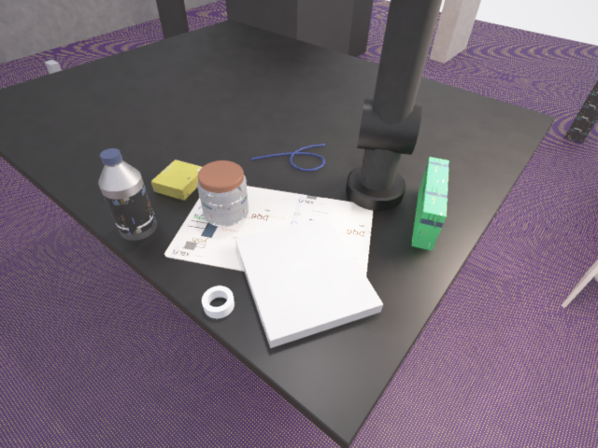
Quick one: the spot at pixel (251, 319) or the spot at pixel (533, 376), which is farther out from the camera?
Answer: The spot at pixel (533, 376).
In this picture, how far from the camera is the jar at (222, 193) (cm)?
Answer: 66.5 centimetres.
Depth to the box at (431, 204), please. (in cm)
Answer: 65.3 centimetres.
